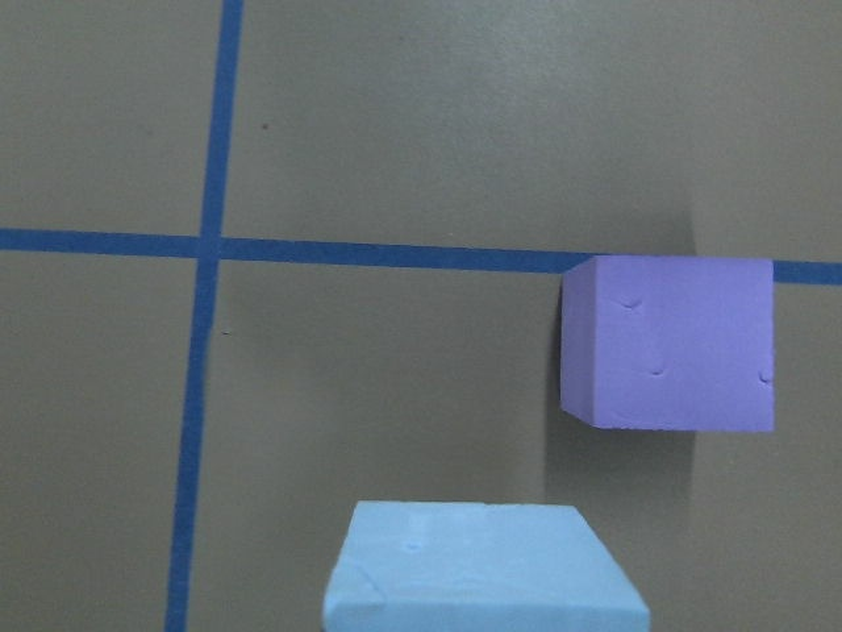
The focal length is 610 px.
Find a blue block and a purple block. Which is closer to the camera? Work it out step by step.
Blue block: at (422, 566), depth ≈ 12.5 cm
Purple block: at (667, 336), depth ≈ 20.9 cm
Comparison: 12.5 < 20.9
Closer: blue block
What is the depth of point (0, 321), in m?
0.276
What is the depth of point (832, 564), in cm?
26.1
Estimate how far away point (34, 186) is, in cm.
27.9
